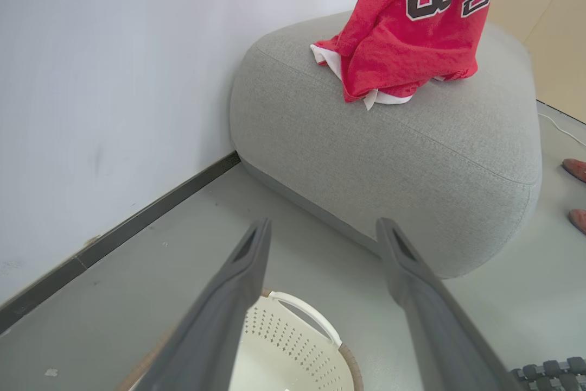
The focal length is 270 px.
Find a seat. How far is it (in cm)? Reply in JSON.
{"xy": [389, 163], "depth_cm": 40.4}
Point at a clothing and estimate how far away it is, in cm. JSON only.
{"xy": [411, 55], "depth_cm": 35.5}
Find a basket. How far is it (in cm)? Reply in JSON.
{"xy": [287, 348], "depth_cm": 40.8}
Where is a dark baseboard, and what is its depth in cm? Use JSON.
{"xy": [145, 216], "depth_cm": 52.8}
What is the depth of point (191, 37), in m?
0.409
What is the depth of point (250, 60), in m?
0.460
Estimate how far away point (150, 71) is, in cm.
38.4
